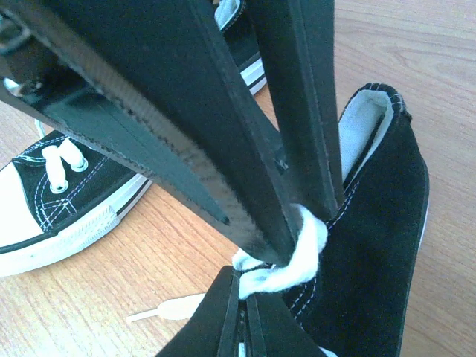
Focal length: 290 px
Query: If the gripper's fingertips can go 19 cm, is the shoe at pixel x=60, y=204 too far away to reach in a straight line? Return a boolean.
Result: False
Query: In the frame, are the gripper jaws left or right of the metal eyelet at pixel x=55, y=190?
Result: Right
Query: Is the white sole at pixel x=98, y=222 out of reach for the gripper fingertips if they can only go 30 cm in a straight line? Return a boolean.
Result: False
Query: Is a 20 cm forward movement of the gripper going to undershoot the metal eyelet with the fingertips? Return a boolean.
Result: False
